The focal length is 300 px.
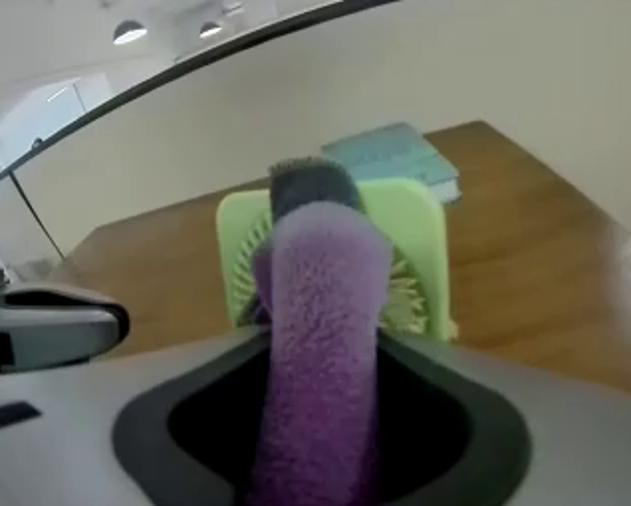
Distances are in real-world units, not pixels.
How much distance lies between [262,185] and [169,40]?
664.4 cm

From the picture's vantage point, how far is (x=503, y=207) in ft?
0.97

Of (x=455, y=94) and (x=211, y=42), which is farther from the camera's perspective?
(x=211, y=42)

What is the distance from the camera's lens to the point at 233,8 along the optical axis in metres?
4.54

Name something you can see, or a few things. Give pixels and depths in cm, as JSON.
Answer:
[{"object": "fan", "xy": [419, 245], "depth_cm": 12.1}, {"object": "cloth", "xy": [314, 403], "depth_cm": 8.0}]

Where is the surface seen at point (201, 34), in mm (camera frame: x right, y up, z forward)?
(-2469, 4364, 4906)

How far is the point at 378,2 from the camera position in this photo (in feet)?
1.25

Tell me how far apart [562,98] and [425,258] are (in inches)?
24.20

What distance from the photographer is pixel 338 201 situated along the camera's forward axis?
0.11m

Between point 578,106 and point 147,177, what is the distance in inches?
38.12

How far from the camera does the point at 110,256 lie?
0.56 meters

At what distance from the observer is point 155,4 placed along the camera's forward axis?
379.3cm

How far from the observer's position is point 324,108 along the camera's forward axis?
0.51 metres

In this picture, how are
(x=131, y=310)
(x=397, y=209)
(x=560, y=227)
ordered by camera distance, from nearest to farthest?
(x=397, y=209)
(x=560, y=227)
(x=131, y=310)

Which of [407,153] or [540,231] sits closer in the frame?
[540,231]

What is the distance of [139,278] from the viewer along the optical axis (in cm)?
44.7

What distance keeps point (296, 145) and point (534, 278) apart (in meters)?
0.47

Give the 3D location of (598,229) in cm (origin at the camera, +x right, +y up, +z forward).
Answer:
(26.9, 0.7, 22.2)
